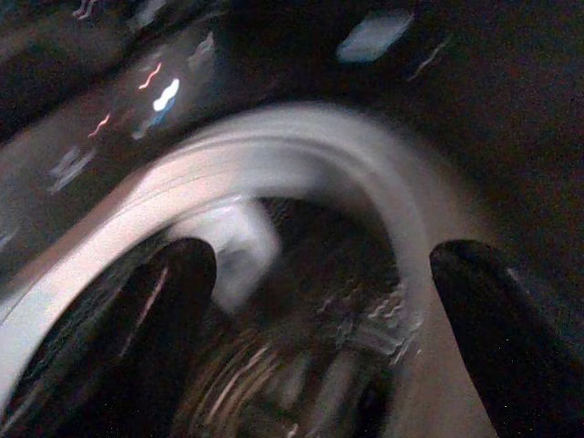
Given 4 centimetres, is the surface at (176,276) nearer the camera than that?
No.
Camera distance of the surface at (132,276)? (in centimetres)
7.5
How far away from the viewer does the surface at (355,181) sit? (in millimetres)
324
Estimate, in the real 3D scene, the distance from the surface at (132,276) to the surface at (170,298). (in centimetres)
0.9
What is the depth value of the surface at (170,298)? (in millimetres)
74
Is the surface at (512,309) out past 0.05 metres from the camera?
Yes.
